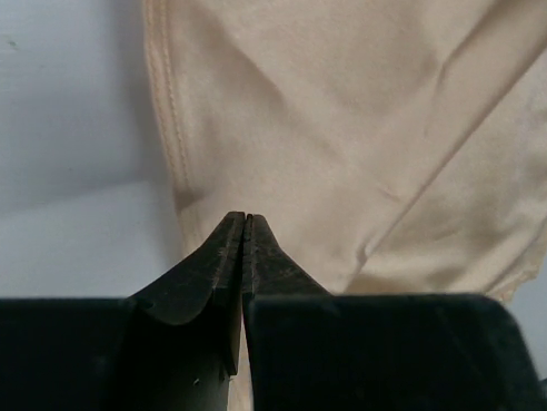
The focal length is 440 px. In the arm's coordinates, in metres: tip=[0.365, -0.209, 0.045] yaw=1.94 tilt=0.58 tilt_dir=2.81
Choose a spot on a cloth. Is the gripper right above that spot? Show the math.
Cloth: at (388, 84)
Spot straight below the gripper: (220, 187)
Error right in the picture ≈ 0.072 m
Error up in the picture ≈ 0.034 m
Picture right, in the arm's axes = (cos(yaw), sin(yaw)) = (cos(1.94), sin(1.94)) = (-0.361, 0.933)
Picture up, in the arm's axes = (-sin(yaw), cos(yaw)) = (-0.933, -0.361)
Move = error right * picture right + error up * picture up = 0.072 * (-0.361, 0.933) + 0.034 * (-0.933, -0.361) = (-0.058, 0.055) m
Goal = tip + move = (0.365, -0.209) + (-0.058, 0.055) = (0.307, -0.154) m
Distance to move = sqrt((-0.058)^2 + 0.055^2) = 0.080 m
Lined up (within 0.02 m)? 0.080 >= 0.02, so no
